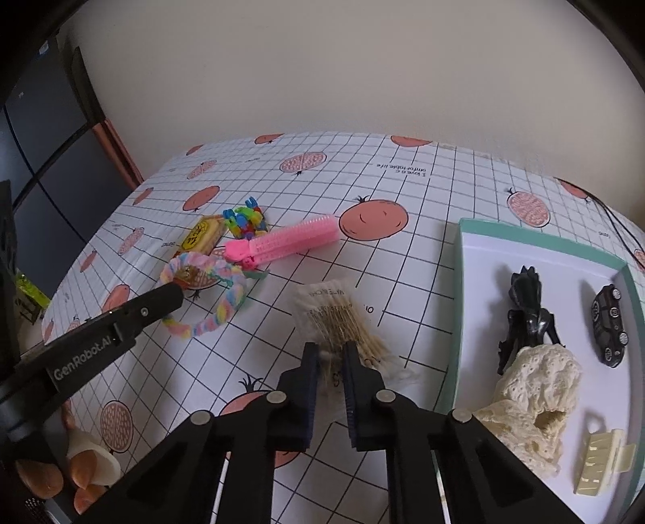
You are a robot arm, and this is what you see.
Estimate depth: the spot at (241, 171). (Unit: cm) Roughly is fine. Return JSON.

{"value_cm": 38}

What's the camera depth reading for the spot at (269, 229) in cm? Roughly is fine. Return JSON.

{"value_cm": 27}

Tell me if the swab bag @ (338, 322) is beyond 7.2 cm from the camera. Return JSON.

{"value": true}

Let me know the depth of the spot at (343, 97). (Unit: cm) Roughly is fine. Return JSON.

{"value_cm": 35}

